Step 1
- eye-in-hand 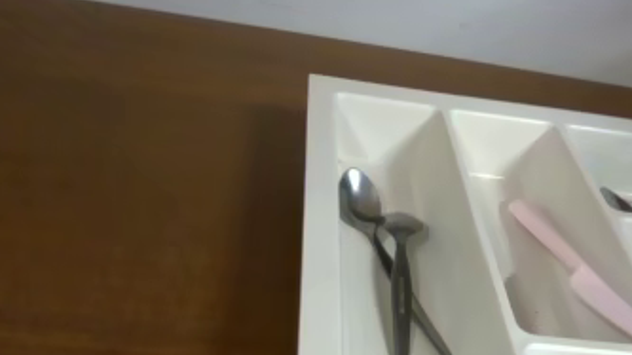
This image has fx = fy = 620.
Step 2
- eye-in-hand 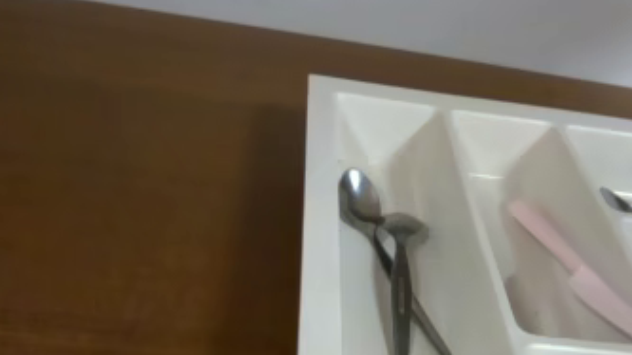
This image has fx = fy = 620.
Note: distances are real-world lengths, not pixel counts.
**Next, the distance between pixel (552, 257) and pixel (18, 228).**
approximately 30.9 centimeters

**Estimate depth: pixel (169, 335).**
approximately 29.9 centimeters

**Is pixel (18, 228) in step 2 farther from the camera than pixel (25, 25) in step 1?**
no

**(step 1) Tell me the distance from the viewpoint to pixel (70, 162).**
approximately 40.1 centimeters

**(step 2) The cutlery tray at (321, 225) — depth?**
approximately 30.8 centimeters

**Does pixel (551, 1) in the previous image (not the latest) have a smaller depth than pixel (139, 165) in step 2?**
no

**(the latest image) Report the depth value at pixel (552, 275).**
approximately 35.6 centimeters

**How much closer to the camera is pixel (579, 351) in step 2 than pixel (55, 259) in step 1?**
7.1 centimeters

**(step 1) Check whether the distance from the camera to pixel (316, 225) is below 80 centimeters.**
yes

